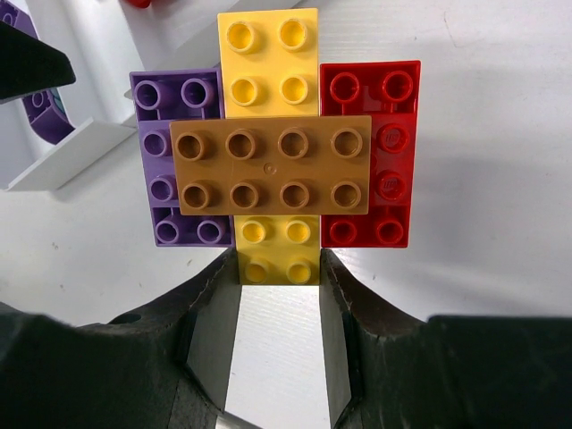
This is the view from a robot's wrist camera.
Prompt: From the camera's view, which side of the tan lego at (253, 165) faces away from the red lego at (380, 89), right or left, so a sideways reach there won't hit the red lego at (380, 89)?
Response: left

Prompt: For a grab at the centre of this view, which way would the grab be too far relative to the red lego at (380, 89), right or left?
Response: left

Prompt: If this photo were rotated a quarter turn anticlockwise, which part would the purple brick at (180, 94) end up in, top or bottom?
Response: bottom

